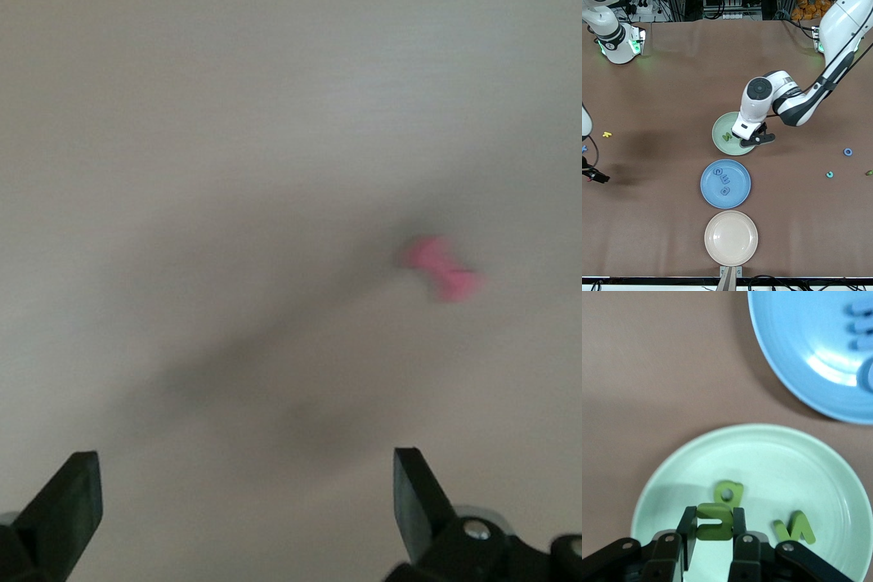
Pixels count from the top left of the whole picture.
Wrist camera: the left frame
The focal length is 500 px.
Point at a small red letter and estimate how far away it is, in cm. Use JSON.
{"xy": [443, 268], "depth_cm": 23.2}
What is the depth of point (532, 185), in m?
0.22
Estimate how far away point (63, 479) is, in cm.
12.9
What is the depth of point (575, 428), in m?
0.24
